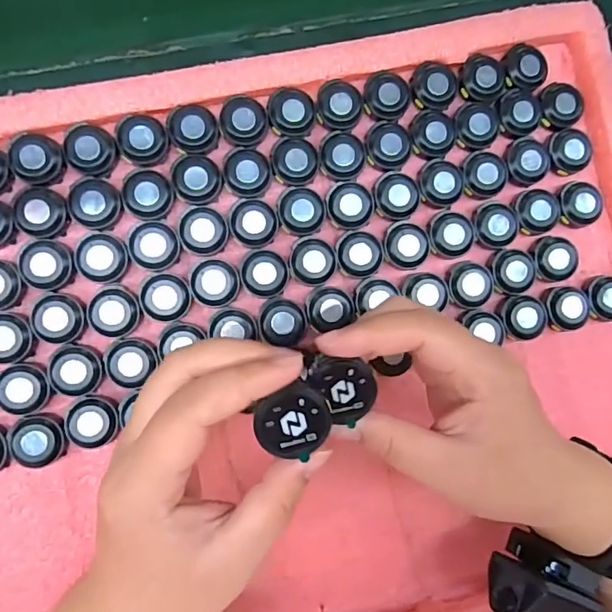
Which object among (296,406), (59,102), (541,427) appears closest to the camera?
(296,406)

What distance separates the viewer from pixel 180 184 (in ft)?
0.958

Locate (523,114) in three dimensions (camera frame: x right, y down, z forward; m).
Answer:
(0.141, -0.125, 0.314)

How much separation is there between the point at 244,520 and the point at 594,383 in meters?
0.262

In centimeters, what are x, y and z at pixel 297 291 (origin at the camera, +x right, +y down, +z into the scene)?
(-0.5, -0.9, 31.3)

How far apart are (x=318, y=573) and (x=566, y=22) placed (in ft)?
1.281

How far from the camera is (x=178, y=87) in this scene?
29.1 cm

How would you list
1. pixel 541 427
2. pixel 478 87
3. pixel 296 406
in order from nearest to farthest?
pixel 296 406 < pixel 541 427 < pixel 478 87

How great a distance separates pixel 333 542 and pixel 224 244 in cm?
19.8

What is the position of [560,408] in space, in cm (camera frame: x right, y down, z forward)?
(16.9, 6.8, 32.4)

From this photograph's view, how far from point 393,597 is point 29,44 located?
428mm

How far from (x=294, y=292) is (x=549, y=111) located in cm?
20.7

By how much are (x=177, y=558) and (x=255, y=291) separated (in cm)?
15.7

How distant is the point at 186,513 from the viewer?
183mm

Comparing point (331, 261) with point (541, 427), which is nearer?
point (541, 427)

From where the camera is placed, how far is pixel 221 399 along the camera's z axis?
0.174 m

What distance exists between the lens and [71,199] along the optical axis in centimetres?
28.8

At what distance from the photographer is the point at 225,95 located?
11.66 inches

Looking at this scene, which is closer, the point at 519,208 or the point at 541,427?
the point at 541,427

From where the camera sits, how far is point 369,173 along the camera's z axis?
12.53 inches

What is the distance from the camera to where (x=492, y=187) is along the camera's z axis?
31.4 centimetres

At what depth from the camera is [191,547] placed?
0.179 metres

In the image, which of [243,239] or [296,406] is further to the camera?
[243,239]
